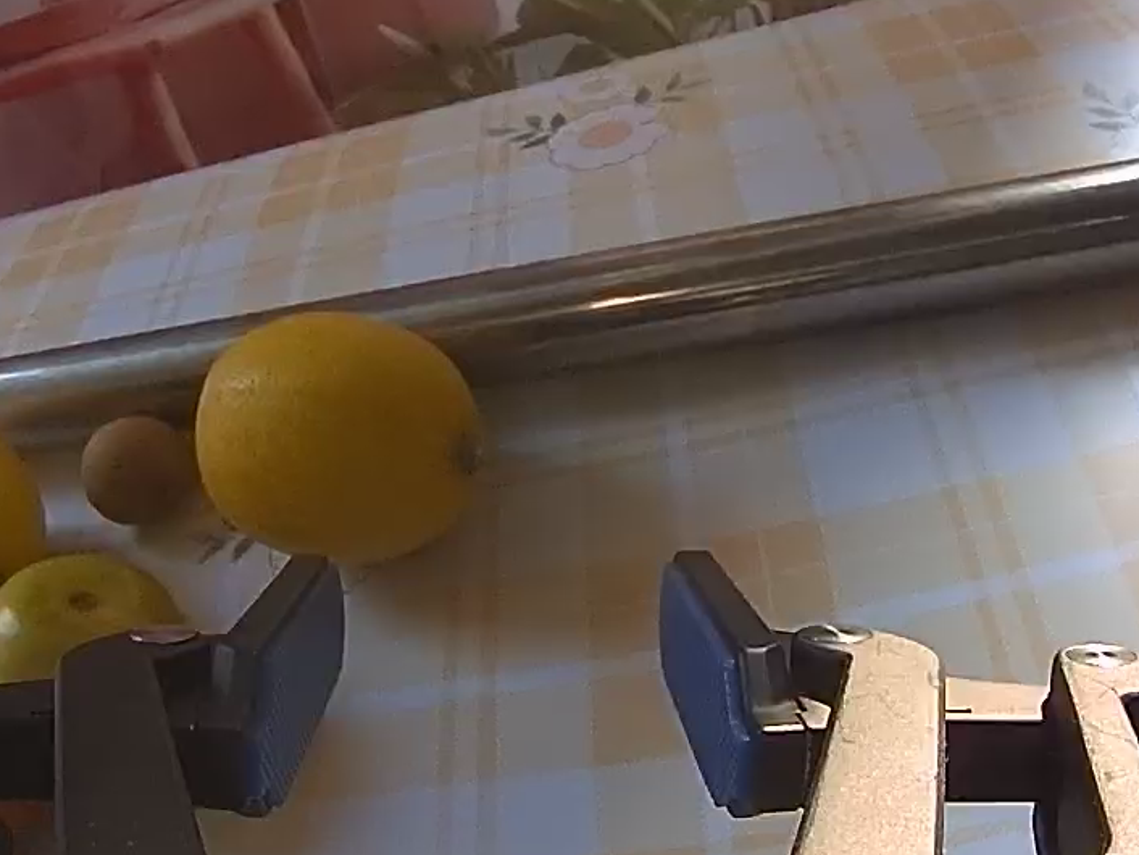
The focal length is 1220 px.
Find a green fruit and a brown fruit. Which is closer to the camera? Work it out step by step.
Green fruit: at (68, 599), depth ≈ 22.8 cm
Brown fruit: at (139, 468), depth ≈ 29.4 cm
Depths: 22.8 < 29.4
Closer: green fruit
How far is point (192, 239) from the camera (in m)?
0.41
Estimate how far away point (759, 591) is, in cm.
23.5
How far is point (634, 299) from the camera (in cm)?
27.9
